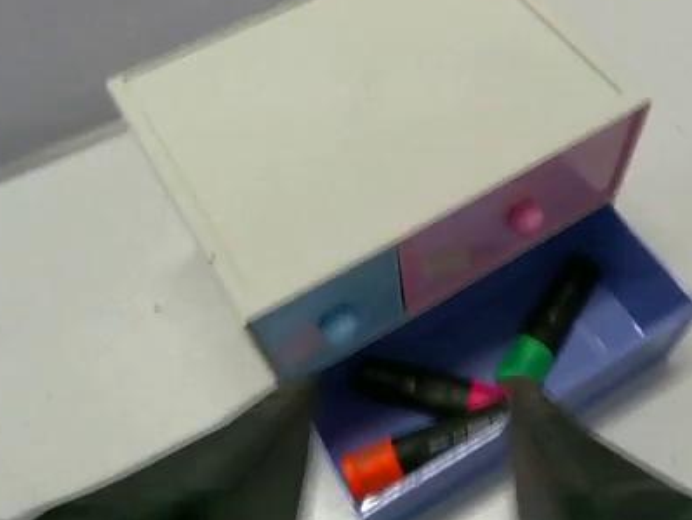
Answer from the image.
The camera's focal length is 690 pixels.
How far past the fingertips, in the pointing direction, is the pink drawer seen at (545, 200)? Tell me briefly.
Approx. 0.196 metres.
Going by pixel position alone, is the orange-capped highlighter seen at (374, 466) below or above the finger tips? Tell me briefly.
The orange-capped highlighter seen at (374, 466) appears below the finger tips in the image.
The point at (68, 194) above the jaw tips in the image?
Yes.
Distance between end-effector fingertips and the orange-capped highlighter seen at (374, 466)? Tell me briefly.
0.252 metres from the fingertips.
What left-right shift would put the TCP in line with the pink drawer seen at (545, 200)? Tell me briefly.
Probably 0.063 metres right.
